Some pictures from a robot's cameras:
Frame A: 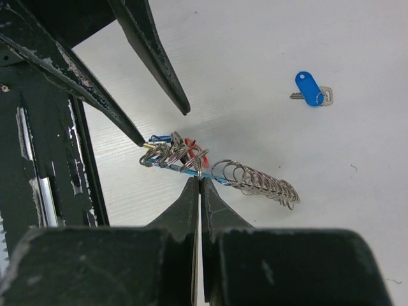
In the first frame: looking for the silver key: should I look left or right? right
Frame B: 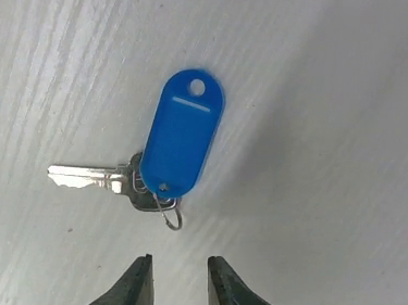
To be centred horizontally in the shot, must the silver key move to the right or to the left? right
